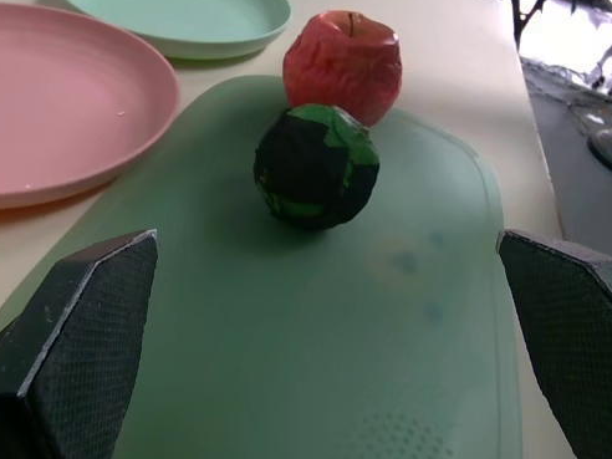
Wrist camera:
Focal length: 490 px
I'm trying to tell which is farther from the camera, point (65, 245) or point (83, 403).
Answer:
Point (65, 245).
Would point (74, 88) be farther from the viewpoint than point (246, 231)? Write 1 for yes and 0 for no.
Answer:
1
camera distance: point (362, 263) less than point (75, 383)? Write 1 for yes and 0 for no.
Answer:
0
